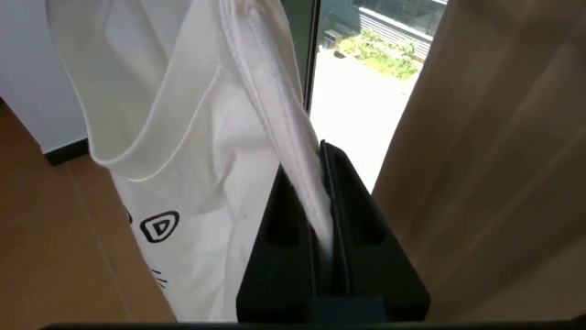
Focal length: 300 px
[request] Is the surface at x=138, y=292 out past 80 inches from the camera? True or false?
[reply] false
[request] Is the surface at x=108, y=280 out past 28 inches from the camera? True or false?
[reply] true
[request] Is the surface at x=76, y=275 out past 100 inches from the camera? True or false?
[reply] false
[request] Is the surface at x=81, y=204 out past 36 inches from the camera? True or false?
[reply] true
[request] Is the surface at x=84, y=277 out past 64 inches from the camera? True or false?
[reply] false
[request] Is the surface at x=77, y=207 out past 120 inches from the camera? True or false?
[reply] false
